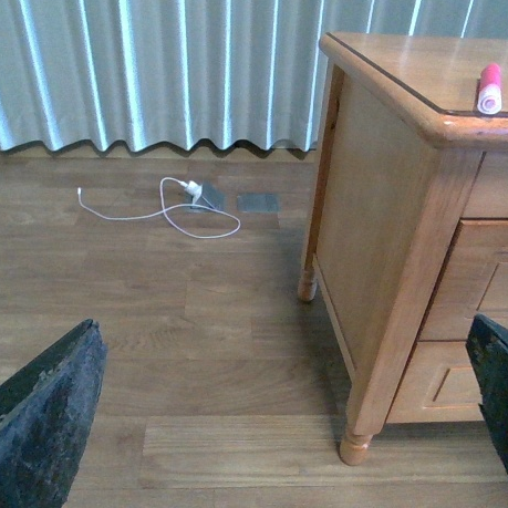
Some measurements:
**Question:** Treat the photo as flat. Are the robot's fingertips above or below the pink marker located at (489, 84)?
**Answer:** In the photo, the robot's fingertips are below the pink marker located at (489, 84).

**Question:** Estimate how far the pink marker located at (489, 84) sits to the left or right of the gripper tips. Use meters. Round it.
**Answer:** It's 0.19 meters right.

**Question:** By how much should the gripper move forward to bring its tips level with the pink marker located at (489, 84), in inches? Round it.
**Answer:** About 11 inches.

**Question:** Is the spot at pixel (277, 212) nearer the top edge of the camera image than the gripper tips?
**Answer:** Yes.

